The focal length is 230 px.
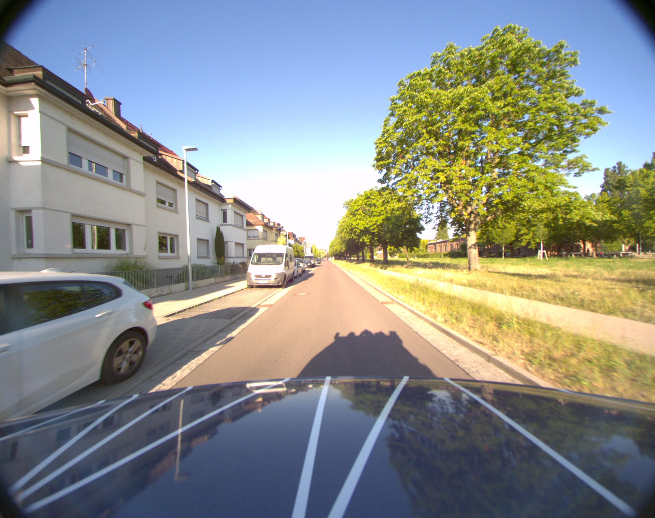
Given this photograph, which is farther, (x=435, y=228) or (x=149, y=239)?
(x=435, y=228)

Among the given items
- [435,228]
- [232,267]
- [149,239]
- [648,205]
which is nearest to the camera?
[149,239]

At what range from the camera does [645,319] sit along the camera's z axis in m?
5.07

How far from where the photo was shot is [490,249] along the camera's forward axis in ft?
182

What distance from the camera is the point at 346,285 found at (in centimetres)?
1492

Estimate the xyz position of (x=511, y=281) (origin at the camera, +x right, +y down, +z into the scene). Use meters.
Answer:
(8.67, 0.95, 10.94)

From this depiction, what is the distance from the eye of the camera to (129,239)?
10532 millimetres

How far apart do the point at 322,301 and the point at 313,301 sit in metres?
0.40

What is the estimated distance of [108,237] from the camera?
11.0m

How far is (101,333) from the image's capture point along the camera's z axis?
273cm

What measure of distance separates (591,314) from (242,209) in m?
25.0

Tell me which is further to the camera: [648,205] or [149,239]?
[648,205]

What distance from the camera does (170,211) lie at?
14.6 meters

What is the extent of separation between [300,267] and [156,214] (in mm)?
10794

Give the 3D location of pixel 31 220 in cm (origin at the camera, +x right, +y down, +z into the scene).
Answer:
(-937, -130, 725)

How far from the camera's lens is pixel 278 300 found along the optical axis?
386 inches

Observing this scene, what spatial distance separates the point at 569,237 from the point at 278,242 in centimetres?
5024

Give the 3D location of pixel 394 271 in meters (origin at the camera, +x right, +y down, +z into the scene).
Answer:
(6.29, 0.91, 21.98)

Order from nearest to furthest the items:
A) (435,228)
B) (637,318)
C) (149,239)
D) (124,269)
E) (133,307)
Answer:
1. (133,307)
2. (637,318)
3. (124,269)
4. (149,239)
5. (435,228)

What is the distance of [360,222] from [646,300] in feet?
84.4

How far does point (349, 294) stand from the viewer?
1130 cm

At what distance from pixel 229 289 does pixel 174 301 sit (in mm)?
3389

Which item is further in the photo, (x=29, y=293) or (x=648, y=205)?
(x=648, y=205)
